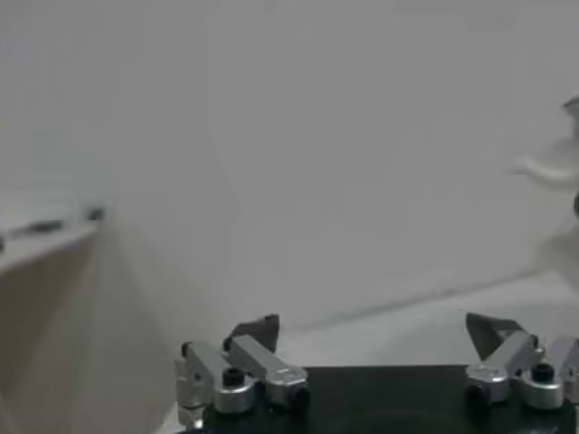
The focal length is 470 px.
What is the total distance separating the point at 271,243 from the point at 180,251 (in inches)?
4.70

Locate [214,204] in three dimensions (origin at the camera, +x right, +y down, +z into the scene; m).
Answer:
(-0.092, -0.015, 0.607)

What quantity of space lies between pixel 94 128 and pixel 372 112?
13.60 inches

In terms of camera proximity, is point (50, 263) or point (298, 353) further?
point (50, 263)

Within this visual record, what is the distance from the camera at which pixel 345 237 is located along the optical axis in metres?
0.589

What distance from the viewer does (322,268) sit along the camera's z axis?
1.975 ft

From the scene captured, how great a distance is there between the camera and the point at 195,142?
595 mm

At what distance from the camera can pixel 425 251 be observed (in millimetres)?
578

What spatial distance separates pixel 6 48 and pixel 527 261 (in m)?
0.695

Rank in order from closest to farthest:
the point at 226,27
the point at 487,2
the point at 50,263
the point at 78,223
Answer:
the point at 487,2 < the point at 226,27 < the point at 78,223 < the point at 50,263

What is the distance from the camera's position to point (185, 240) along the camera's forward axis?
2.041ft

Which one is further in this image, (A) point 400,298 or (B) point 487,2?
(A) point 400,298

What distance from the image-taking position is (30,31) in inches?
23.52

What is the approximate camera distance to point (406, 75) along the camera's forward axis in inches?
21.20

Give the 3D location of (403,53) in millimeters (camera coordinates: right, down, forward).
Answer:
(135, -193, 534)

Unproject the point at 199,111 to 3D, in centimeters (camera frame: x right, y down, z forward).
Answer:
(-10.8, -12.9, 58.6)

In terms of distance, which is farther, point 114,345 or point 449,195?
point 114,345

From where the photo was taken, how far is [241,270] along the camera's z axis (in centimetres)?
61.9

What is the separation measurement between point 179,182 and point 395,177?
271 millimetres

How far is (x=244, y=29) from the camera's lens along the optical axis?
55.7 centimetres

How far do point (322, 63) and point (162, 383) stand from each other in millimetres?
476

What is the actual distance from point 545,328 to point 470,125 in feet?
0.811

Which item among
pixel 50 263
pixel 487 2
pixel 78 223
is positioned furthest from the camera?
pixel 50 263
